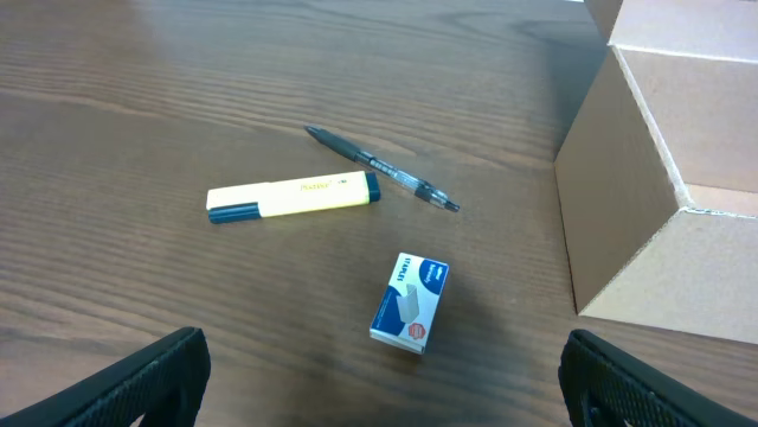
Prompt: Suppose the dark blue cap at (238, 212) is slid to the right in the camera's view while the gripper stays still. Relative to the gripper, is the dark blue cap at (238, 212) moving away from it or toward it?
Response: toward it

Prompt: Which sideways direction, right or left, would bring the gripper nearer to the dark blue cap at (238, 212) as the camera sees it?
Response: left

